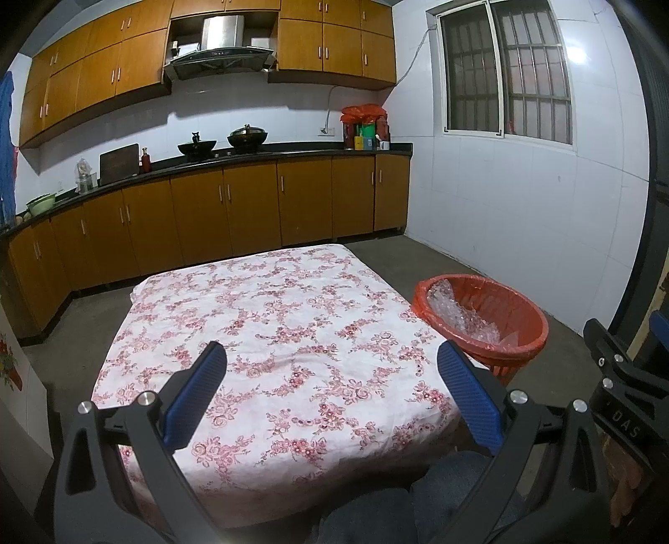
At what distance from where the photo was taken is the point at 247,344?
0.352m

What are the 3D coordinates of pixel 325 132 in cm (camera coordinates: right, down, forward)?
(-7.8, -133.8, 217.5)

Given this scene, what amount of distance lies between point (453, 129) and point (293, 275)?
196.1cm

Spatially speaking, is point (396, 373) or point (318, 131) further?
point (318, 131)

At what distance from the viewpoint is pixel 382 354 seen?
1.100ft

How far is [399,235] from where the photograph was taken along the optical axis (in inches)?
91.65

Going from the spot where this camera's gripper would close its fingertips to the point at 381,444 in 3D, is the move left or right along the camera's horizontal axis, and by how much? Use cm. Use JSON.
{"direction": "right", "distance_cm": 5.0}

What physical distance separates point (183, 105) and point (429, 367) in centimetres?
242.6

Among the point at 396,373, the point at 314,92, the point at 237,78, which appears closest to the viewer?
the point at 396,373

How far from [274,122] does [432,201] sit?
5.037 ft

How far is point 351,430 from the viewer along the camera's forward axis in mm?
233

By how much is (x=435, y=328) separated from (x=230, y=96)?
2327 mm

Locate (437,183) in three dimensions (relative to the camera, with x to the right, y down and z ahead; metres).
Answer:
(0.823, -0.713, 1.828)

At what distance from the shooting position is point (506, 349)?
30.5 cm

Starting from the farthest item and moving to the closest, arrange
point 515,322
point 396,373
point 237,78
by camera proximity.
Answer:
1. point 237,78
2. point 515,322
3. point 396,373

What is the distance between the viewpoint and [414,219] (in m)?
2.172

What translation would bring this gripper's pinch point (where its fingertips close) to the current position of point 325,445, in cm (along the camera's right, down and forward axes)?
(-0.8, 13.8, 8.7)

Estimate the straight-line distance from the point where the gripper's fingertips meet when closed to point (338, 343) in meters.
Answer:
0.239

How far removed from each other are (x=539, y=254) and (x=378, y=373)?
4.765 ft

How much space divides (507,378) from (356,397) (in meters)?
0.303

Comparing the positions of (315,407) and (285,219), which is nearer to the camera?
(315,407)

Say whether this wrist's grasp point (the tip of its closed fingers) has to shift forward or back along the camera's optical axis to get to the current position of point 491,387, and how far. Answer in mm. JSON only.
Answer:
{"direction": "back", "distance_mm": 56}

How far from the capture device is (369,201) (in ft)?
6.712

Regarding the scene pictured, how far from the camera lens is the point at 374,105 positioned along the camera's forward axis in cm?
211.2

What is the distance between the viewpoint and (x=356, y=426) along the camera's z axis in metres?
0.237

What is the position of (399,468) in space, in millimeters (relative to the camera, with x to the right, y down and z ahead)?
(82, 242, 244)

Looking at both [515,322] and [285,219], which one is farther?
[285,219]
